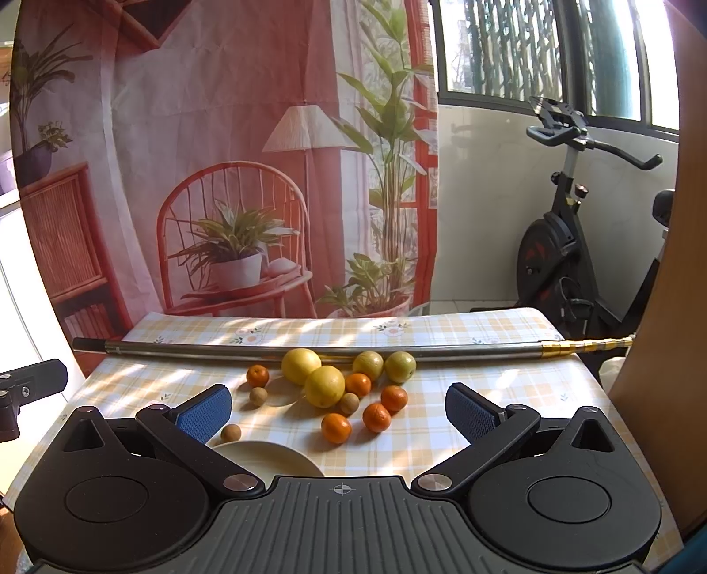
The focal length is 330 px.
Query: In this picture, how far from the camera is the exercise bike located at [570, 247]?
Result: 935 mm
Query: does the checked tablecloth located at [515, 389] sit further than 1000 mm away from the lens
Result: no
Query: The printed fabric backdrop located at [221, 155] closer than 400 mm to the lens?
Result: no
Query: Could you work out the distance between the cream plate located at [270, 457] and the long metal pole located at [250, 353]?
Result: 212 mm
